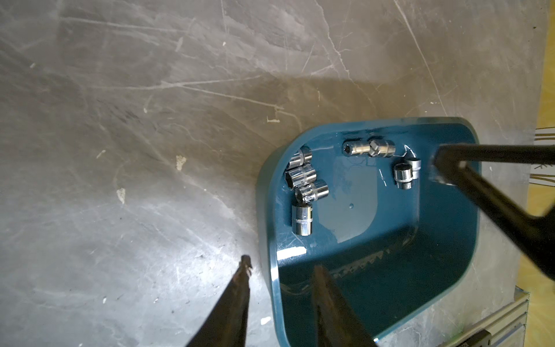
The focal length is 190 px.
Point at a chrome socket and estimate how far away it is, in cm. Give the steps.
Location: (315, 190)
Opposite edges: (296, 198), (327, 186)
Size in the image = √((327 - 296)² + (198 - 186)²) = 33 px
True size ≈ 3.3 cm
Distance from the camera = focal length · true size / size in the image = 190 · 3.3 / 33 = 19.0 cm
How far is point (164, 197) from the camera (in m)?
0.147
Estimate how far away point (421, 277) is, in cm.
21.2
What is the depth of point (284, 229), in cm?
18.5
